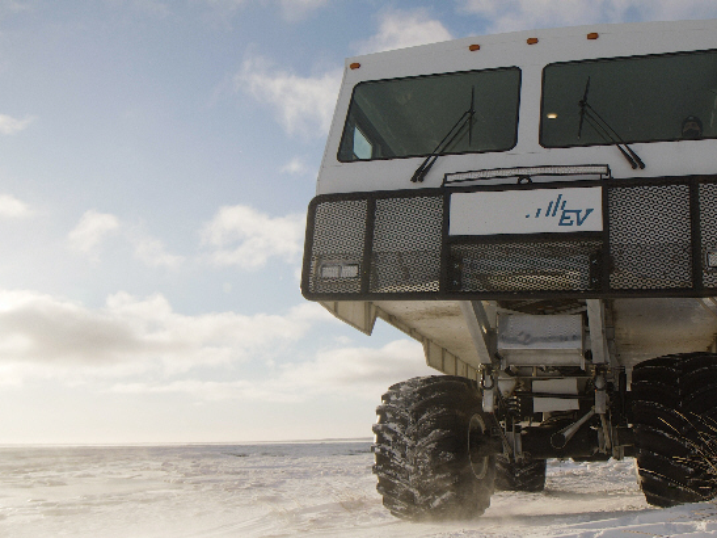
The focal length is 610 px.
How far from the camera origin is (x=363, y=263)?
12.5 ft

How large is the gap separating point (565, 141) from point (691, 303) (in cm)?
145

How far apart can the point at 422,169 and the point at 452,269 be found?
0.84 meters

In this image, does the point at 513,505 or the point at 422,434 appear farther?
the point at 513,505

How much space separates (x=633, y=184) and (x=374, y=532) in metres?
2.73

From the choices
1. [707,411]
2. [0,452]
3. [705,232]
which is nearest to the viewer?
[705,232]

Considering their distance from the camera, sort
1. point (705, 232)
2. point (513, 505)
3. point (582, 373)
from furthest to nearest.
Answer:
point (513, 505), point (582, 373), point (705, 232)

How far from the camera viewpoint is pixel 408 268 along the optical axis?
3.72m

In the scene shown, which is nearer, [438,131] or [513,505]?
[438,131]

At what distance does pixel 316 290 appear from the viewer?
12.8 ft

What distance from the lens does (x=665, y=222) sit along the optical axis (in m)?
3.30

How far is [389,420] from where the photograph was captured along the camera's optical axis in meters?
4.37

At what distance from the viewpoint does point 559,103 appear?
13.9 feet

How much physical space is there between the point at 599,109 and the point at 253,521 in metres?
4.83

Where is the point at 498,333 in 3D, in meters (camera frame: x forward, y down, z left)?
(4.21, 0.45, -0.99)

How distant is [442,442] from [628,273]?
1.71 metres

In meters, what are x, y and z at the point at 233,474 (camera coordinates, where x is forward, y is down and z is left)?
(13.62, 4.48, 2.68)

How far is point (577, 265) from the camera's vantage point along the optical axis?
134 inches

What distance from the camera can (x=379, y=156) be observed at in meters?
4.60

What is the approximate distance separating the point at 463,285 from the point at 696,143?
5.76ft

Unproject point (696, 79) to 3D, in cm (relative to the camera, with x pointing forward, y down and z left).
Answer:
(403, -131, -234)

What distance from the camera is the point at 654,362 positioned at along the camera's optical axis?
4.28 meters

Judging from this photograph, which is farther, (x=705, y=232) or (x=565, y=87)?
(x=565, y=87)
